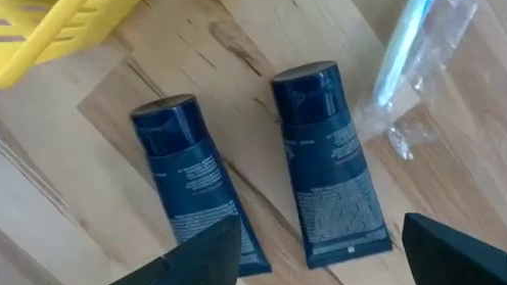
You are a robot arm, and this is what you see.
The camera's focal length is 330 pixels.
- If the crinkled plastic wrapper were pushed sideways toward the image's nearest edge, would it go left or right?
- right
- If you read the image row by row starting at the top edge, which of the cap near (307, 87) or the crinkled plastic wrapper comes up first?
- the crinkled plastic wrapper
- Sweeping your gaze from the left side of the picture, which of the crinkled plastic wrapper or the cap near (307, 87) would you notice later?
- the crinkled plastic wrapper
